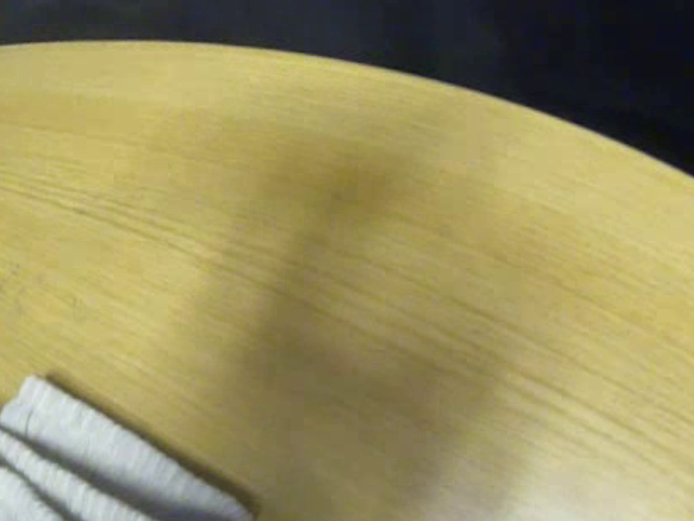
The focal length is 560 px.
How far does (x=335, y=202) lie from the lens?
0.194 meters

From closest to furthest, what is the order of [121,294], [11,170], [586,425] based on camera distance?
[586,425], [121,294], [11,170]

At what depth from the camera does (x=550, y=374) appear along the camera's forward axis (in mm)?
153

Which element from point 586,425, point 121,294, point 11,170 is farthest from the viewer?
point 11,170

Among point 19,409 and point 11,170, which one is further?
point 11,170

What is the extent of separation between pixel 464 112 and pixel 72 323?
18.0cm

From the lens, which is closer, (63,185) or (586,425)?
(586,425)

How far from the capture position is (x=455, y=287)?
6.73 inches

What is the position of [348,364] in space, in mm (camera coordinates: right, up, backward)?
(1, -35, -161)

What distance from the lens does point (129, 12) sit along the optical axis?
43.4cm

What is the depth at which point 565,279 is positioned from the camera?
0.554 ft

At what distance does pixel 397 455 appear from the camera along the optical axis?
145 mm

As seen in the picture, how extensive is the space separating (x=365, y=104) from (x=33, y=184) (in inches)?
6.13

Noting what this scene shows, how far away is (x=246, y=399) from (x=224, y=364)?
0.051 feet

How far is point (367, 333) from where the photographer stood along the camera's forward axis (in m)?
0.166

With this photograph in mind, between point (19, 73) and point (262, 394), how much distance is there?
0.292 metres

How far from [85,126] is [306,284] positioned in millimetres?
155

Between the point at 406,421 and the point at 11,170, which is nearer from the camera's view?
the point at 406,421

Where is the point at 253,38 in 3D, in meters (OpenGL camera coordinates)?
(-0.067, 0.243, -0.476)

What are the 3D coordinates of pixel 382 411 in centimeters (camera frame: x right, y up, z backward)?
(1.1, -4.8, -15.2)

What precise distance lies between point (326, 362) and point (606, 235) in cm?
11.0

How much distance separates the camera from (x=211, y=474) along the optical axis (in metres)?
0.146

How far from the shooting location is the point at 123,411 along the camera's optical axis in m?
0.160
